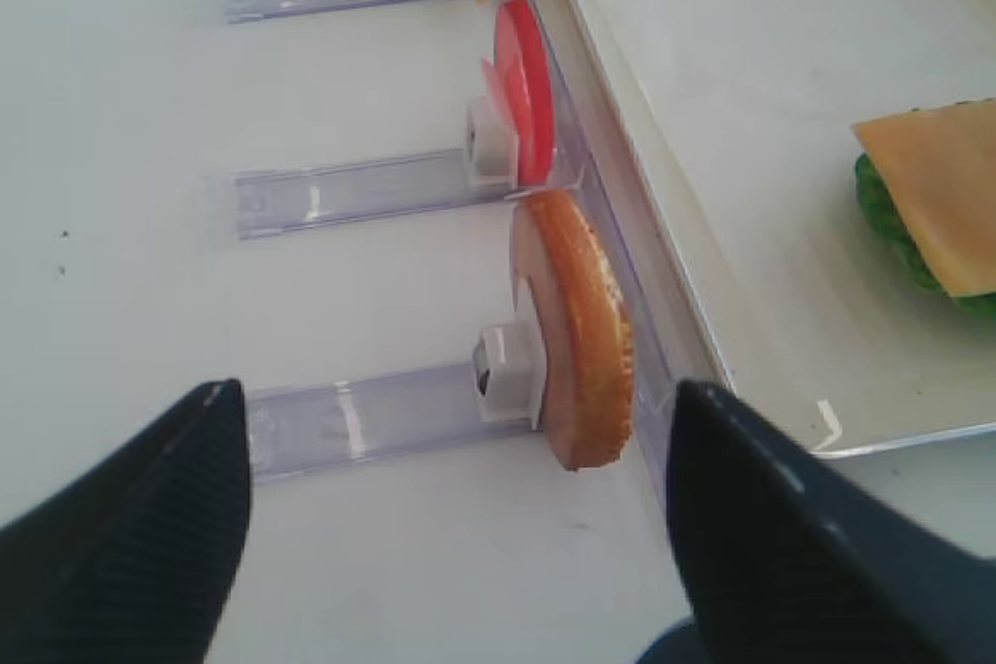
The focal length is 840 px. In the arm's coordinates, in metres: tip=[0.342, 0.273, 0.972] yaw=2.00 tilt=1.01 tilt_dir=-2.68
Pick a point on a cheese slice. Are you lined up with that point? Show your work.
Cheese slice: at (933, 156)
Spot straight below the gripper: (478, 658)
Error right in the picture: about 0.194 m
Error up in the picture: about 0.179 m
Picture right, in the arm's axes = (cos(yaw), sin(yaw)) = (cos(2.00), sin(2.00)) = (-0.416, 0.909)
Picture up, in the arm's axes = (-sin(yaw), cos(yaw)) = (-0.909, -0.416)
Move = error right * picture right + error up * picture up = 0.194 * (-0.416, 0.909) + 0.179 * (-0.909, -0.416) = (-0.243, 0.102) m
Target = tip + move = (0.342, 0.273) + (-0.243, 0.102) = (0.099, 0.375) m
Distance to move = sqrt((-0.243)^2 + 0.102^2) = 0.264 m
Lined up (within 0.02 m)? 0.264 >= 0.02, so no
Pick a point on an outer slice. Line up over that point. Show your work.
Outer slice: at (557, 256)
Spot straight below the gripper: (478, 658)
Error right in the picture: about 0.029 m
Error up in the picture: about 0.097 m
Picture right, in the arm's axes = (cos(yaw), sin(yaw)) = (cos(2.00), sin(2.00)) = (-0.416, 0.909)
Picture up, in the arm's axes = (-sin(yaw), cos(yaw)) = (-0.909, -0.416)
Move = error right * picture right + error up * picture up = 0.029 * (-0.416, 0.909) + 0.097 * (-0.909, -0.416) = (-0.100, -0.014) m
Target = tip + move = (0.342, 0.273) + (-0.100, -0.014) = (0.242, 0.259) m
Distance to move = sqrt((-0.100)^2 + (-0.014)^2) = 0.101 m
Already lined up (within 0.02 m)? 0.101 >= 0.02, so no
